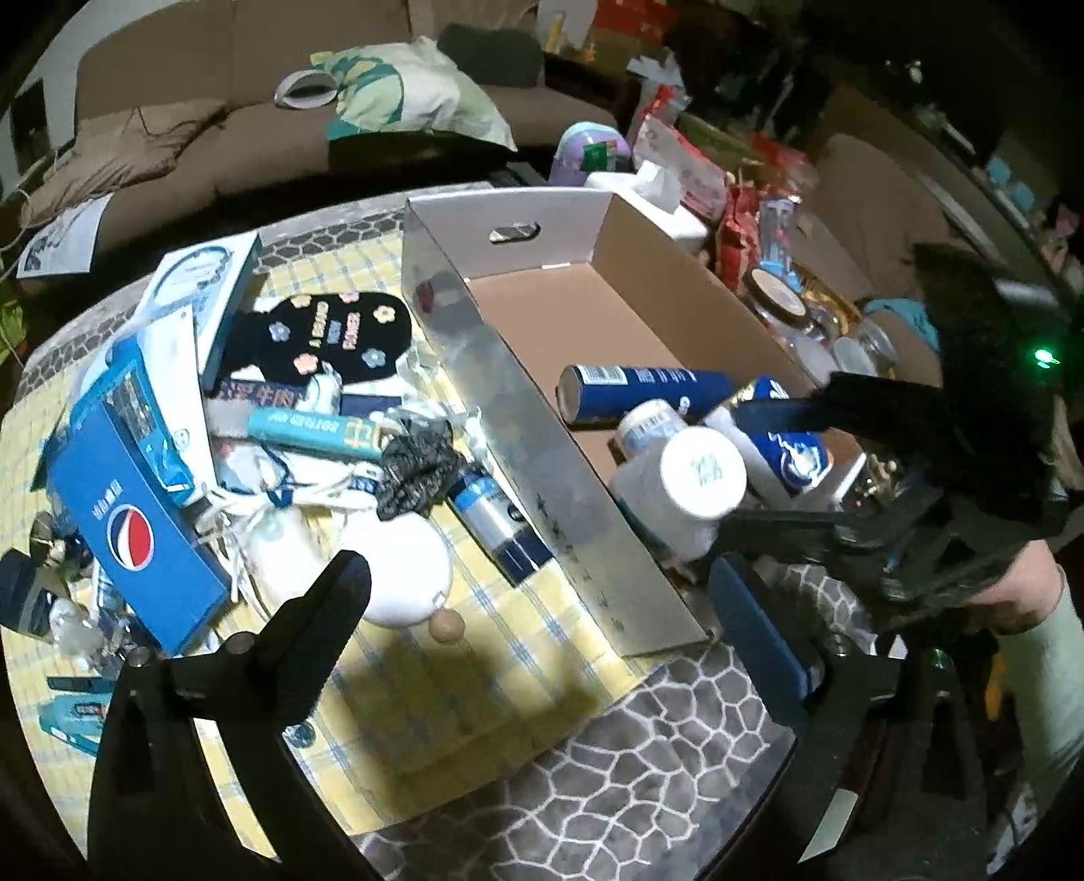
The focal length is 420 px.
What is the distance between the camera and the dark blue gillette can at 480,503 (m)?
0.27 meters.

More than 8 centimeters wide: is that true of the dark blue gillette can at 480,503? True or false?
False.

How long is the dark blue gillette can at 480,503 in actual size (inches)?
3 inches.

